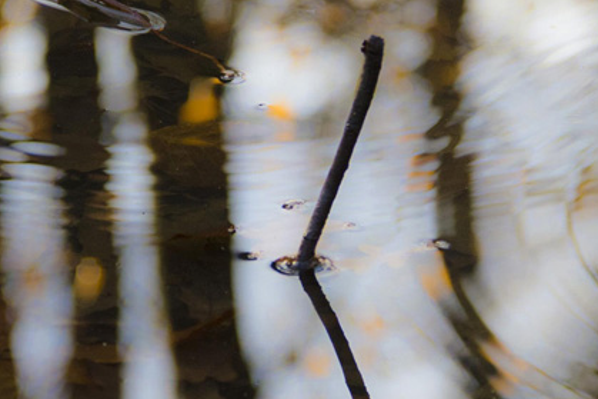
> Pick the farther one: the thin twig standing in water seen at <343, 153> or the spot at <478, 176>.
spot at <478, 176>
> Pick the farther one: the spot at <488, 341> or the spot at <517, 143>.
spot at <517, 143>
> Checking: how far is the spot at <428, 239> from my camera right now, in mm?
886
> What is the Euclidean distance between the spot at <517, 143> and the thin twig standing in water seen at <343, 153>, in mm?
186
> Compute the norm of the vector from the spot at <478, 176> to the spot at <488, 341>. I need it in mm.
126
